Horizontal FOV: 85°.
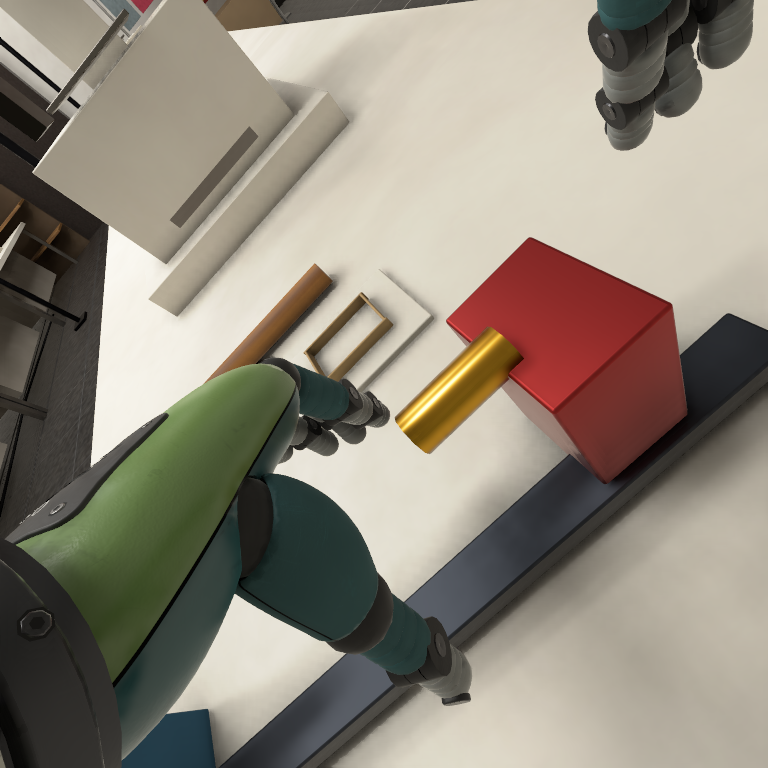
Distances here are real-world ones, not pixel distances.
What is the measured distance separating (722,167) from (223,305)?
2.150ft

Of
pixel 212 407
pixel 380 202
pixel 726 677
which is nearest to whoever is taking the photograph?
pixel 212 407

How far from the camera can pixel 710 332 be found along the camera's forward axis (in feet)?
0.79

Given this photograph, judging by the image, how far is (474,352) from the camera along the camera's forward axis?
184 millimetres

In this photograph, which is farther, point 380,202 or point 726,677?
point 380,202

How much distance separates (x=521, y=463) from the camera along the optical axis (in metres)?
0.30

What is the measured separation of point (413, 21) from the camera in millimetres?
783

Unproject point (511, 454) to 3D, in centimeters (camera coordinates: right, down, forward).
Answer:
(9.2, 5.1, 30.3)

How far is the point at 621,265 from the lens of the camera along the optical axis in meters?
0.32

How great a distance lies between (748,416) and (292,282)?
0.53 meters

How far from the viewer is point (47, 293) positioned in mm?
5723

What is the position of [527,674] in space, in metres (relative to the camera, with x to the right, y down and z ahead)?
(0.082, 0.166, 0.240)

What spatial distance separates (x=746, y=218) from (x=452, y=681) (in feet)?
1.10

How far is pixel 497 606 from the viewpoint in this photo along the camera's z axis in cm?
25.3

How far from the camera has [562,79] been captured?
1.502 feet

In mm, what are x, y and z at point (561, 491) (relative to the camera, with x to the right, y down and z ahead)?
(105, 64, 249)

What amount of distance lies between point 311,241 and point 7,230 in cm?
804.5

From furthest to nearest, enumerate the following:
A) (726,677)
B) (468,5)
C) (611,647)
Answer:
(468,5)
(611,647)
(726,677)

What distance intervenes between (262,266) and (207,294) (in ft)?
0.50

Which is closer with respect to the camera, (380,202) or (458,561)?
(458,561)

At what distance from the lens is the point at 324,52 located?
1028mm

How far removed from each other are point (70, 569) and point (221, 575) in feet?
0.08

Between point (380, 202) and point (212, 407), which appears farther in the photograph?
point (380, 202)
